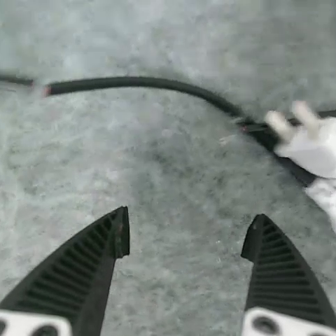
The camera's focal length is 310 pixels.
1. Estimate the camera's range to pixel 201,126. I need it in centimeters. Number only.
14.1
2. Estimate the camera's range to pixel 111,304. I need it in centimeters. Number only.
14.8
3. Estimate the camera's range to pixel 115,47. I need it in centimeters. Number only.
13.4
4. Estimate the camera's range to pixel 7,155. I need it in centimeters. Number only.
13.6
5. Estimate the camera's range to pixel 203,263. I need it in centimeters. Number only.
14.9
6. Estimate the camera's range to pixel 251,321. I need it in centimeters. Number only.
7.4
